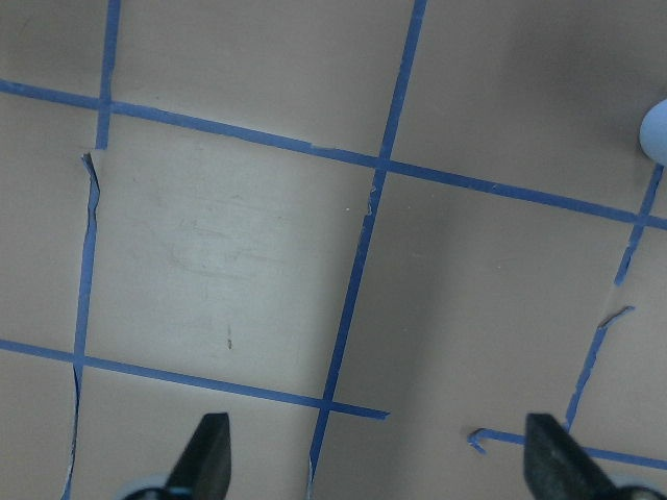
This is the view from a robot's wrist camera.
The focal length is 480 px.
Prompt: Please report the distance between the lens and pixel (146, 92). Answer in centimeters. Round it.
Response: 41 centimeters, roughly.

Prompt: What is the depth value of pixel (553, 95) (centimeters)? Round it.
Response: The depth is 41 centimeters.

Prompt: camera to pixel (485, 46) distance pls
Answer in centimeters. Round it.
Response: It's 40 centimeters away.

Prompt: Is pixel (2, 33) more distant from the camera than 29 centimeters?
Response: yep

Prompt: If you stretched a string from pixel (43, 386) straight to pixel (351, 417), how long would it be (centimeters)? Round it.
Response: About 30 centimeters.

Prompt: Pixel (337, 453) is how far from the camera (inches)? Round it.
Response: 19 inches, roughly.

